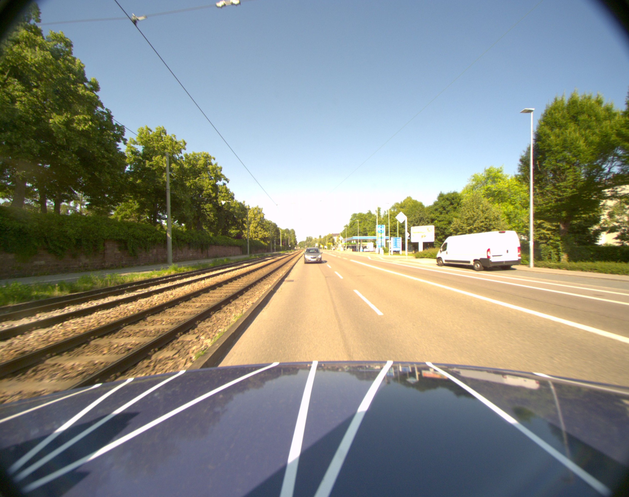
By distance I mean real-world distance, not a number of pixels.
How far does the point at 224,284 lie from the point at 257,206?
65690 mm

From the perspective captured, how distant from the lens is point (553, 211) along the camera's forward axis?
13558 mm

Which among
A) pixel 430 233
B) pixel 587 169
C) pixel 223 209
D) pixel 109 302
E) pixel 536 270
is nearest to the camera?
pixel 109 302

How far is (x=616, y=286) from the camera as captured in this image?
884cm

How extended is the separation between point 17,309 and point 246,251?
1630 inches

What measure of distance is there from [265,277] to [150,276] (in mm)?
6115

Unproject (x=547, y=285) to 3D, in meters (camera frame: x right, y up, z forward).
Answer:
(9.88, -1.47, 9.40)

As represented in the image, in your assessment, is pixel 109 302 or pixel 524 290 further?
pixel 524 290

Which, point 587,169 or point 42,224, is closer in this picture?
point 42,224

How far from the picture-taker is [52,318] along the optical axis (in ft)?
19.0

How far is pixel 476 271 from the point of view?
47.2 feet

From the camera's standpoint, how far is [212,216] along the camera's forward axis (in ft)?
114

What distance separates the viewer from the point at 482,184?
144ft

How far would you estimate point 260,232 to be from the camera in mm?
70212

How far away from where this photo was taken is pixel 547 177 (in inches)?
550

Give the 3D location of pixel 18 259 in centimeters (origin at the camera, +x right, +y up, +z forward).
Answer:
(-1399, -40, 1040)

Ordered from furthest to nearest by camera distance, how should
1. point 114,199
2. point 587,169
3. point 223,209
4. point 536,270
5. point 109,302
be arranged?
point 223,209 → point 114,199 → point 536,270 → point 587,169 → point 109,302

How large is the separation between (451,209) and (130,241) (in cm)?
4445

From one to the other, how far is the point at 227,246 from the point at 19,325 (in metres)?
31.3

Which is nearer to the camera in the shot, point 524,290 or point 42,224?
point 524,290

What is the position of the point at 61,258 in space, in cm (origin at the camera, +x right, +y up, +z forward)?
(-1370, -38, 1189)

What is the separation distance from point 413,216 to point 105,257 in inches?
1727

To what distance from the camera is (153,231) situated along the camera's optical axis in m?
18.4
